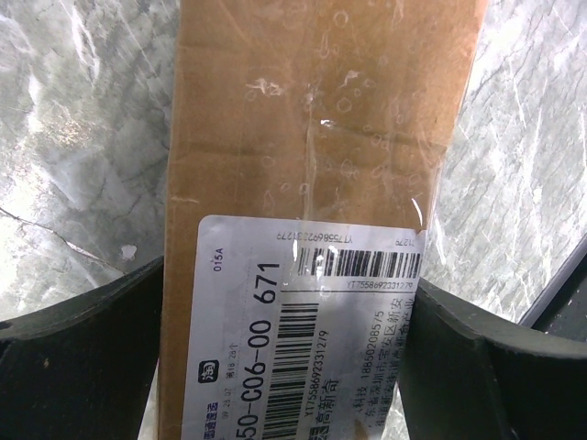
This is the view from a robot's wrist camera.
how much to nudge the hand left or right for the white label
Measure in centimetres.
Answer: Right: 1 centimeter
